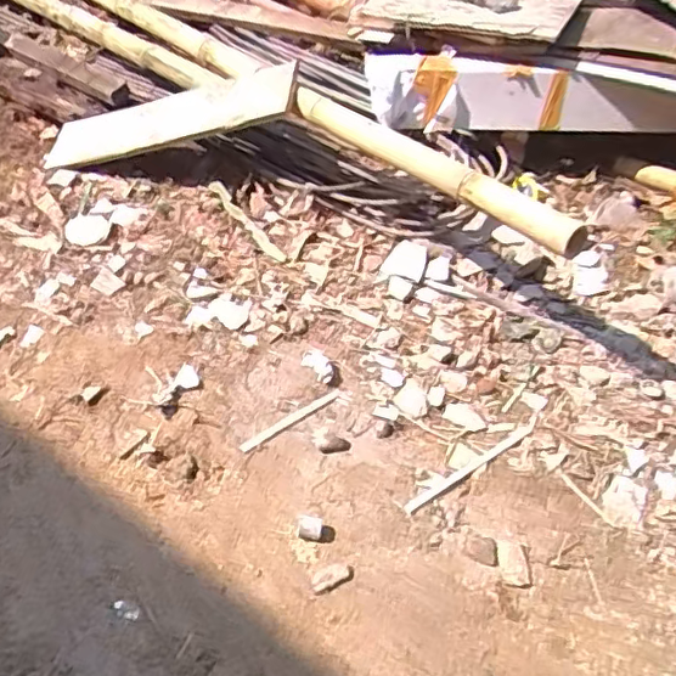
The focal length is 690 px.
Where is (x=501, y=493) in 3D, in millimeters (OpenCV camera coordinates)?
(253, 240, 1063)

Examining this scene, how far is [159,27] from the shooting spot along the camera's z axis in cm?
179.7

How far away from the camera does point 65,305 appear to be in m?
1.298

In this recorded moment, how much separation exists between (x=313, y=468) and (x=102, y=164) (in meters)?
0.977

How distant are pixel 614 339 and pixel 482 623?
641mm

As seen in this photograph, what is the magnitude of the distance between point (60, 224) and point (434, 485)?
96.2 cm

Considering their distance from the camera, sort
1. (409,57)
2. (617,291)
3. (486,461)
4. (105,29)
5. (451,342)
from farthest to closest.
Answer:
(105,29) → (409,57) → (617,291) → (451,342) → (486,461)

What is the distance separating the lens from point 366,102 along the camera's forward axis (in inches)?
64.84

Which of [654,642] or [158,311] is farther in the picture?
[158,311]

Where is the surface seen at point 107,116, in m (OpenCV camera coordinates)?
(-0.558, -0.537, 1.662)

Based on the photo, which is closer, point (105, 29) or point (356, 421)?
point (356, 421)

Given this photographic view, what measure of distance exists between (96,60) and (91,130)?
308mm

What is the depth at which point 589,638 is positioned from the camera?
904mm

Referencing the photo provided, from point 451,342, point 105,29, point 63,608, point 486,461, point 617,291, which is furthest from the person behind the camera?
point 105,29

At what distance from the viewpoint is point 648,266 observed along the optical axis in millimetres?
1486

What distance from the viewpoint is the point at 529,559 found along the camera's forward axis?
0.987 meters

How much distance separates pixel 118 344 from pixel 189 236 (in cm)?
32.2

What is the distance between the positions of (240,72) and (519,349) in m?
0.840

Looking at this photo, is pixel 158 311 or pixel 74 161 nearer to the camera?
pixel 158 311

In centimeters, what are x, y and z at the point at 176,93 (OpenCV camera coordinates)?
(-37.5, -57.0, 159.7)

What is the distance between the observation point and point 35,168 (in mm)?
1581

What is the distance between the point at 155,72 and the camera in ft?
5.618

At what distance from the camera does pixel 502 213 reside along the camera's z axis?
1.112 m
